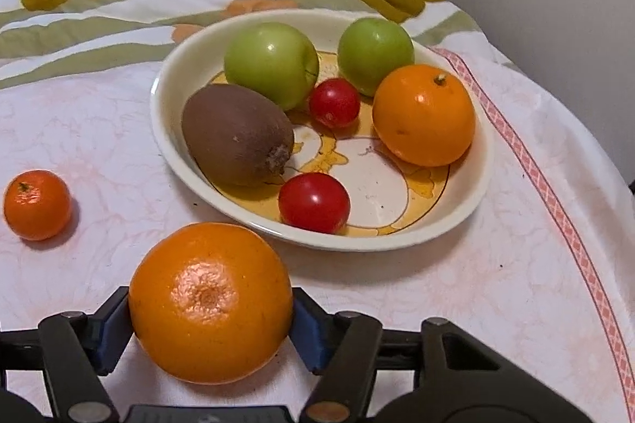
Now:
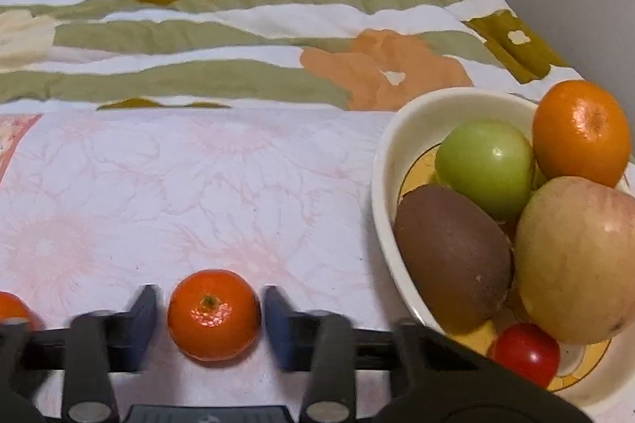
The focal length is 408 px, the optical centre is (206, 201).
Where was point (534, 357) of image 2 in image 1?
[316, 199]
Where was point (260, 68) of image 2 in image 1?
[134, 49]
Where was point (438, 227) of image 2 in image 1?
[204, 109]
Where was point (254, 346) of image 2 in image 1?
[75, 230]
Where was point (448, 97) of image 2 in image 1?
[242, 22]
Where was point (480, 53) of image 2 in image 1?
[351, 3]
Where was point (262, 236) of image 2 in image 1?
[84, 153]
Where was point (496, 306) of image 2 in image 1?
[267, 162]
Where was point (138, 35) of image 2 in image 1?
[28, 39]
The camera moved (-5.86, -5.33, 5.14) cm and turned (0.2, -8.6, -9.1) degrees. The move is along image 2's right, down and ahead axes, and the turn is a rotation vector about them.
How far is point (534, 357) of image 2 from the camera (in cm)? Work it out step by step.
In image 1: (316, 199)
Lens distortion: too large to triangulate
Estimated depth: about 11.1 cm
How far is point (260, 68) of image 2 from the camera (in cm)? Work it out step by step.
In image 1: (134, 49)
Lens distortion: too large to triangulate
Estimated depth: about 54.9 cm
